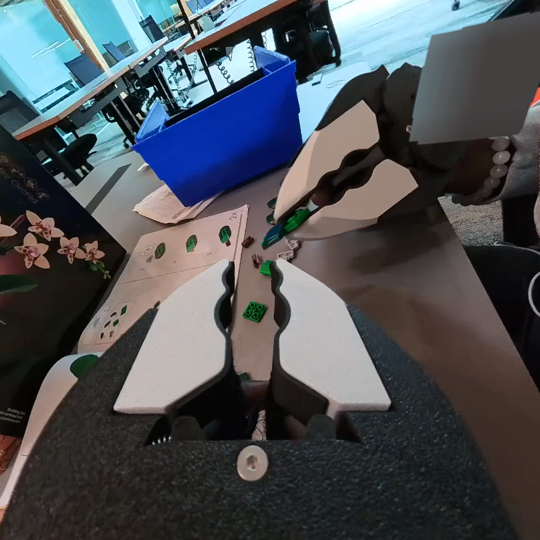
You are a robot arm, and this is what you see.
Operator: Which is the closer of the two, point x=493, y=296 or point x=274, y=262?
Robot: point x=274, y=262
Operator: Point x=51, y=396 vs point x=380, y=199: is the first one nearer the camera?
Robot: nope
Operator: Along the optical axis, what's the offset from point x=21, y=322 to point x=226, y=109, in cm?
Robot: 8.0 centimeters
Operator: Guess how far point x=271, y=68 is from the lens. I need it in cm.
Robot: 41.7 centimeters
Operator: For the log: distance between point x=274, y=262 and point x=493, y=296, in cm?
Robot: 28.1 centimeters
